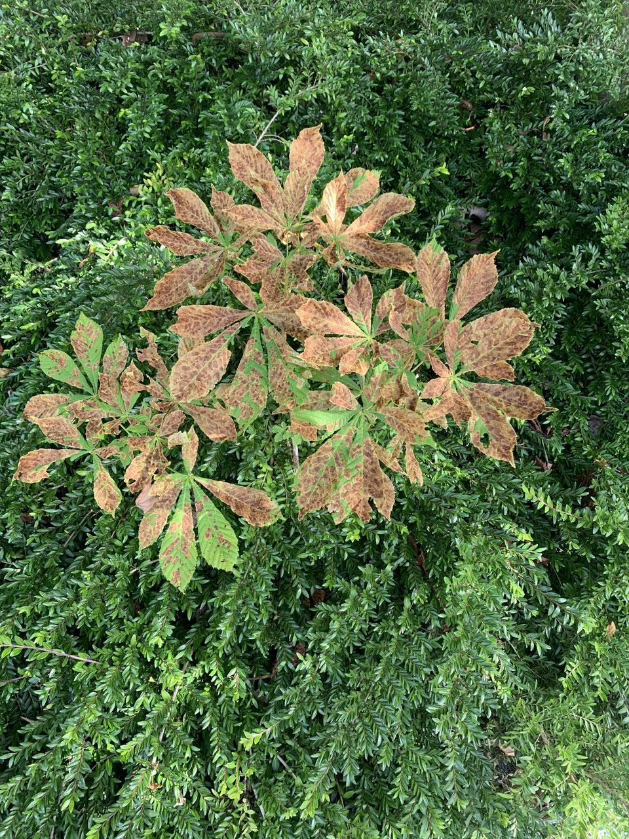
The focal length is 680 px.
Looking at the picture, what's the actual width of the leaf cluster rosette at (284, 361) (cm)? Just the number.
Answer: 58.0
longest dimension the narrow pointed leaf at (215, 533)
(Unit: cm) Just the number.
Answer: 10.5
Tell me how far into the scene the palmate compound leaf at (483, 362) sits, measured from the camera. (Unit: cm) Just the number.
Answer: 69.2
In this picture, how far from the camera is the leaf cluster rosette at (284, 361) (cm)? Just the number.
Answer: 79.2
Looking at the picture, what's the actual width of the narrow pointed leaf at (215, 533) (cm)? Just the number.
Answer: 4.0
